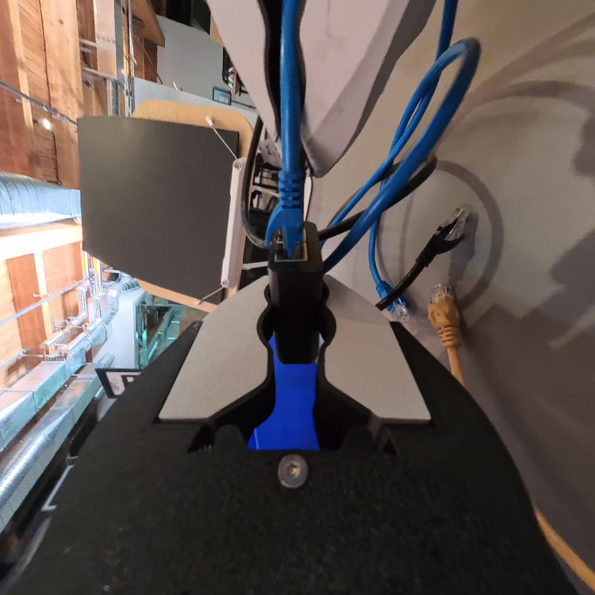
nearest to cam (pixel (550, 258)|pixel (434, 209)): Pixel (550, 258)
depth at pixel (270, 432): 217 mm
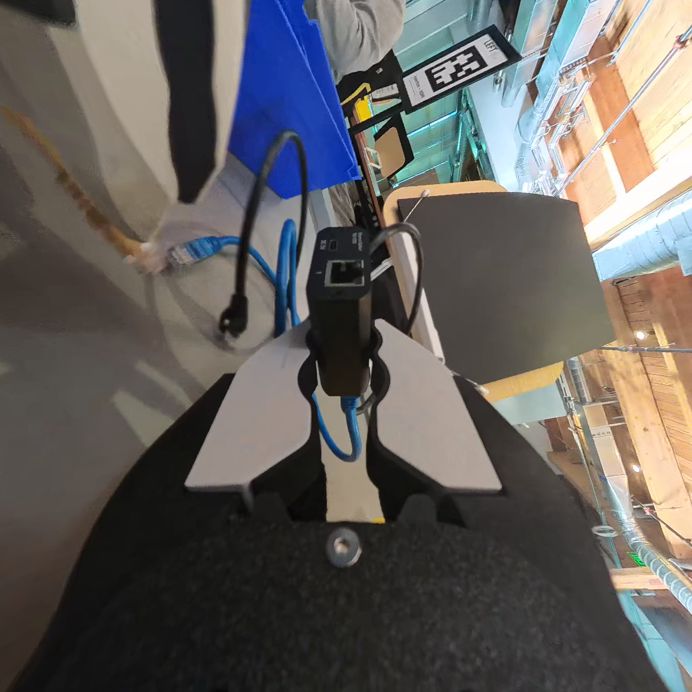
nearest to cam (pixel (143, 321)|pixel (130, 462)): Pixel (130, 462)
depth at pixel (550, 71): 3359 mm
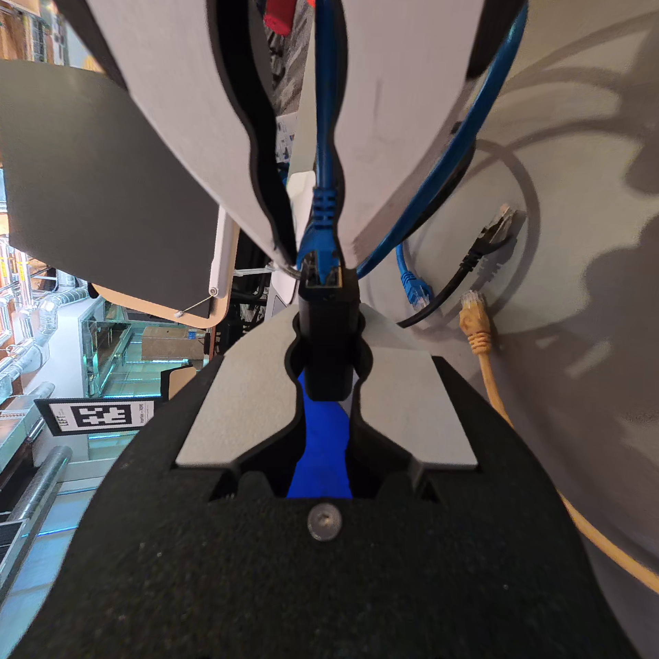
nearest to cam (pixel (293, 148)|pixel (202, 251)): Pixel (202, 251)
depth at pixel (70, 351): 4546 mm
